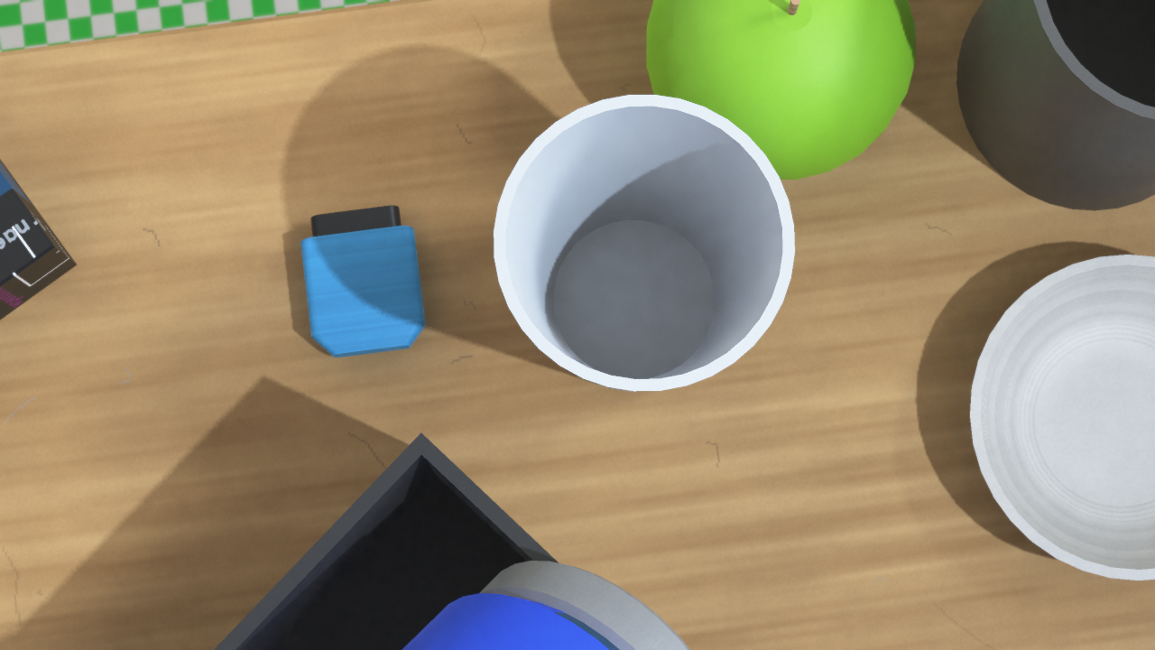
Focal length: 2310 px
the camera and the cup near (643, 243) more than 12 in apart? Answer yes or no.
yes

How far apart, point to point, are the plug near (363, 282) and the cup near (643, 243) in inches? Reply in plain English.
Just about 3.2 in.

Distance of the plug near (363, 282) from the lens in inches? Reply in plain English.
Around 26.1 in.

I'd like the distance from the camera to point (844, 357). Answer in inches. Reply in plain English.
I'd estimate 26.4 in.

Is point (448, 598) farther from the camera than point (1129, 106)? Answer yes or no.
yes

